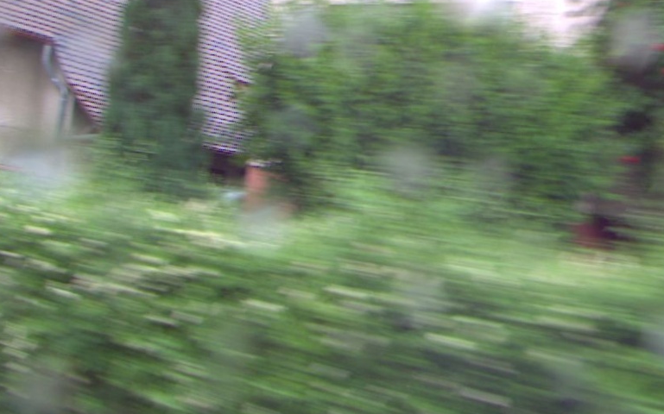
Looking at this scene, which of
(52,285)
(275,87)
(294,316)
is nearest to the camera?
(294,316)

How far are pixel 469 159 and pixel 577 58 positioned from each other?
1284 millimetres

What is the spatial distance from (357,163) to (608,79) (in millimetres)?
3466

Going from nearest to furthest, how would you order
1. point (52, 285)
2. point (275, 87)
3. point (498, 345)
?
1. point (498, 345)
2. point (52, 285)
3. point (275, 87)

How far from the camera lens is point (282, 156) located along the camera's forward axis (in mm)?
8209

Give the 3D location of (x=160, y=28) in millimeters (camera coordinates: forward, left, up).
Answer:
(7664, 1437, 1462)

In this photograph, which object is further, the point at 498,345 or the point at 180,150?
the point at 180,150

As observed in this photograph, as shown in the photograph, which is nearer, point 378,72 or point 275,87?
point 378,72

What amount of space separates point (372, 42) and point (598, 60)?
2134 mm

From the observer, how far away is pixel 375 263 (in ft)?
11.3

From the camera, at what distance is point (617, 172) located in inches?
315

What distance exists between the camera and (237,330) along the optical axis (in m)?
3.72

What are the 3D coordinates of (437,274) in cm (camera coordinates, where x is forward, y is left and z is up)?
(326, -41, -25)

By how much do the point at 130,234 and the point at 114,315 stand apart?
0.37 metres

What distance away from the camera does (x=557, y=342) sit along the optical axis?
2.80 m

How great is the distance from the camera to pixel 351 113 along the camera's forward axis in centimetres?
753

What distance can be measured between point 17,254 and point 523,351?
121 inches

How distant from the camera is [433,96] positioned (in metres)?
7.12

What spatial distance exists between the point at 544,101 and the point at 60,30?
1250cm

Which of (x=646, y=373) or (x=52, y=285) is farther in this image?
(x=52, y=285)

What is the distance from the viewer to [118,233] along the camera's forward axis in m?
4.24

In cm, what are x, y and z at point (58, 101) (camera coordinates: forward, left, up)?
(1720, 510, 192)

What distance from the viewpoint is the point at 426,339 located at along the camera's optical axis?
310cm
